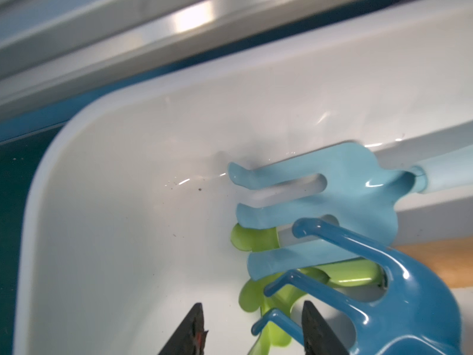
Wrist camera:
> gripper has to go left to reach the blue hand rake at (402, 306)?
No.
